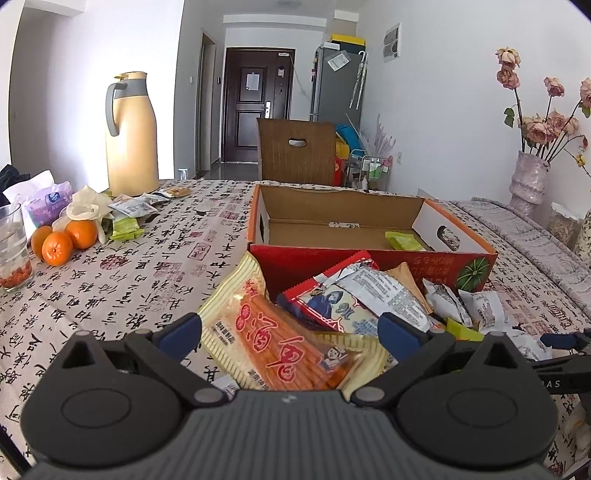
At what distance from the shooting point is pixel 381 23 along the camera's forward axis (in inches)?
77.39

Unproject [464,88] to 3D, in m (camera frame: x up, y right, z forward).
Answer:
(0.811, 0.891, 1.031)

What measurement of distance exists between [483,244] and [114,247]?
0.55 metres

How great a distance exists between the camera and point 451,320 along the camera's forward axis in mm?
237

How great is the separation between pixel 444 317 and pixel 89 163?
11.335 ft

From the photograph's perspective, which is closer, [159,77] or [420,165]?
[420,165]

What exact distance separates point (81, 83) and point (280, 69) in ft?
10.46

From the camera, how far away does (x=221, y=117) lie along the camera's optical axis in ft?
14.03

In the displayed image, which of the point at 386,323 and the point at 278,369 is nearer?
the point at 386,323

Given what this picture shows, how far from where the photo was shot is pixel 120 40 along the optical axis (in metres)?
1.84

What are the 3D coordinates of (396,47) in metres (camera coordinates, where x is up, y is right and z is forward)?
(1.663, 0.882, 1.736)

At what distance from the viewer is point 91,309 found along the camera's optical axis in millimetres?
245

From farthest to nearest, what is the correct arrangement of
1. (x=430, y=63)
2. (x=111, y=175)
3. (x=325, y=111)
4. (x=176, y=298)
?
(x=325, y=111)
(x=430, y=63)
(x=111, y=175)
(x=176, y=298)

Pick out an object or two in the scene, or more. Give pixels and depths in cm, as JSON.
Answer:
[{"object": "green packet", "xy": [405, 242], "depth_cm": 41.7}, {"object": "long yellow-and-orange packet", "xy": [281, 340], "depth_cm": 19.4}, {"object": "red cardboard box", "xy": [394, 259], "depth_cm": 27.9}]

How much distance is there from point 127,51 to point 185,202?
2767mm

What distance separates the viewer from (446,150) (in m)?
1.29

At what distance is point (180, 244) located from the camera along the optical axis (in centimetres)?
39.8

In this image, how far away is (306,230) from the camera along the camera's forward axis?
477mm
